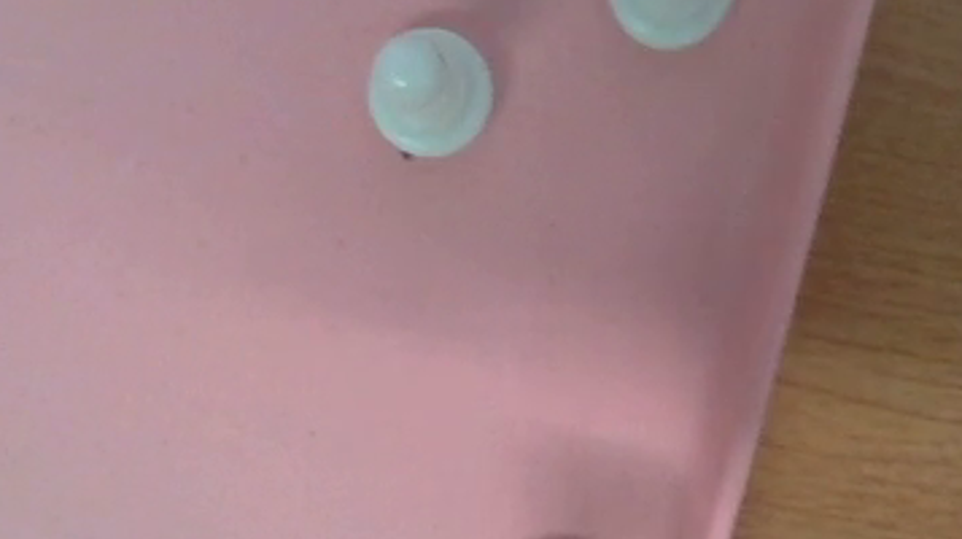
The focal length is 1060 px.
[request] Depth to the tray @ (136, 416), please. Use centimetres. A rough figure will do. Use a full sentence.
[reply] The z-distance from the camera to the tray @ (136, 416) is 15 centimetres.
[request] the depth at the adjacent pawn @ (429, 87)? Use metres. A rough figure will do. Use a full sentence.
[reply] Measured from the camera, the adjacent pawn @ (429, 87) is 0.13 metres away.
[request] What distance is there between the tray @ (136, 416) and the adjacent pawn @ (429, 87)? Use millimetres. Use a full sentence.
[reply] The Euclidean distance from the tray @ (136, 416) to the adjacent pawn @ (429, 87) measures 61 millimetres.
